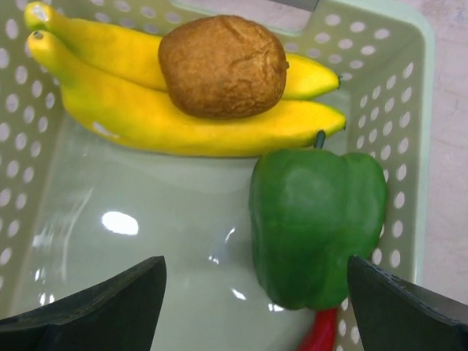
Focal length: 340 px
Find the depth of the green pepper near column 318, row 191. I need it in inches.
6.6 inches
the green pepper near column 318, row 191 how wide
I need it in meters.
0.070 meters
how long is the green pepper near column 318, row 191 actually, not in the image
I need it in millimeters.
101 millimeters
